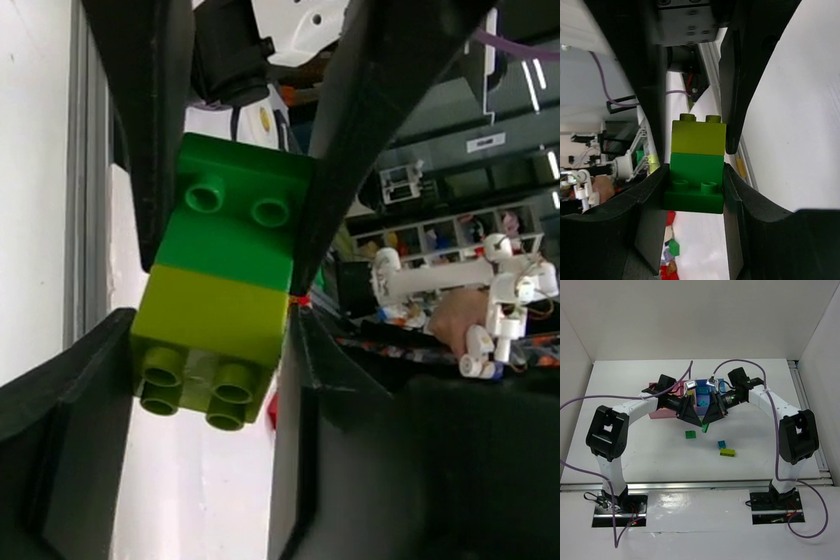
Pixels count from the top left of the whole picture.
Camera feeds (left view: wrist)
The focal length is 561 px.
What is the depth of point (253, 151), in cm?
13.1
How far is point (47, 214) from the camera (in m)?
0.39
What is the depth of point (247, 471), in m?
0.60
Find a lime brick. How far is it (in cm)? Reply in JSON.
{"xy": [210, 322], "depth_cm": 12.1}
